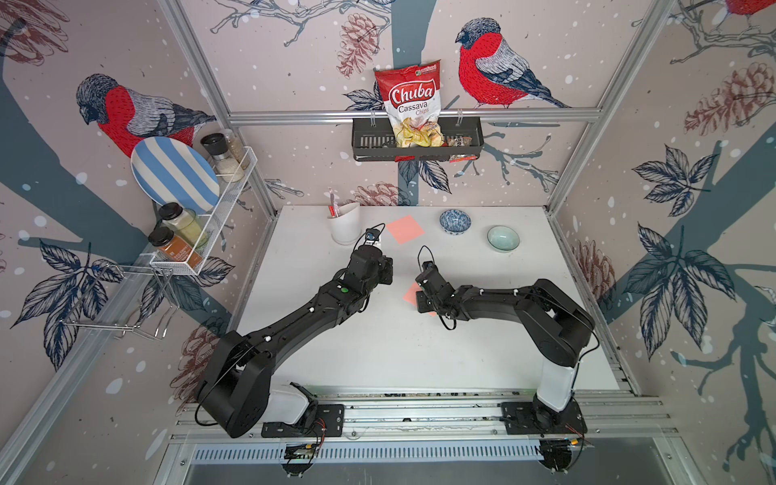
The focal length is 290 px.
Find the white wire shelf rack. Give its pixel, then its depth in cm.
(188, 251), 64.5 cm
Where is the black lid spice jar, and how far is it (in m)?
(230, 169), 0.849 m
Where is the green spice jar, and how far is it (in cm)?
(184, 223), 65.6 cm
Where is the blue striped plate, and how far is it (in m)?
(188, 180), 0.752 m
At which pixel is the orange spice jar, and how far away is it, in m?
(178, 249), 0.634 m
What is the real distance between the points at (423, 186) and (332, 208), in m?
0.383
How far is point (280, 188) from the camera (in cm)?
120.1
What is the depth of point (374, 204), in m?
1.267
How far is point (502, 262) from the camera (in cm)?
107.0
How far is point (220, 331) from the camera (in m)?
0.932
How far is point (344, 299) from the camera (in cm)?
60.0
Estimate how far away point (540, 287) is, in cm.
53.8
